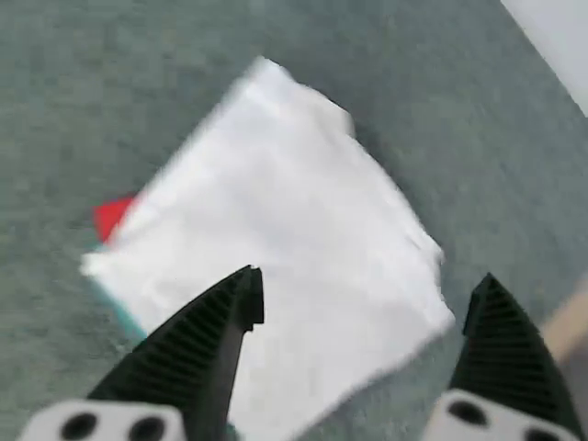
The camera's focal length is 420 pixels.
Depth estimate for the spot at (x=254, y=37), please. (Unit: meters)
0.318 m
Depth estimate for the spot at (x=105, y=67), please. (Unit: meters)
0.304 m
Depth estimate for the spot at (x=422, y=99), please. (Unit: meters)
0.318 m
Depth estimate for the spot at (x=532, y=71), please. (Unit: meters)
0.331 m
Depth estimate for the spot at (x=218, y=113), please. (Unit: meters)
0.293 m
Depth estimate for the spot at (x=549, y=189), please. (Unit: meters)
0.317 m
